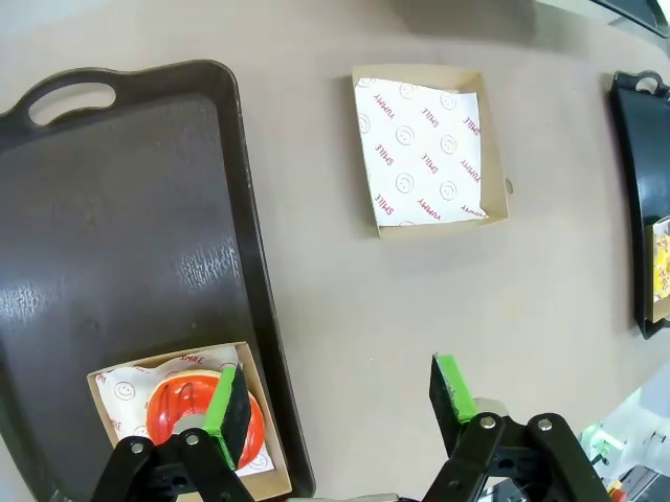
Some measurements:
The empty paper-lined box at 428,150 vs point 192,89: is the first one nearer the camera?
No.

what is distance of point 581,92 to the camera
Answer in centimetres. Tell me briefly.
Point 581,92 appears at a camera distance of 38.3 centimetres.

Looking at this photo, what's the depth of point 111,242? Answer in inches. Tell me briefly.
The distance from the camera to point 111,242 is 10.4 inches.

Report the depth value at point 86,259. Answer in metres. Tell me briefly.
From where the picture was taken, point 86,259 is about 0.259 metres away.

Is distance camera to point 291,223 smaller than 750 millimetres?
Yes.

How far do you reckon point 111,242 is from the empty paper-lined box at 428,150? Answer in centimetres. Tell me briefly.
Point 111,242 and the empty paper-lined box at 428,150 are 28.3 centimetres apart.

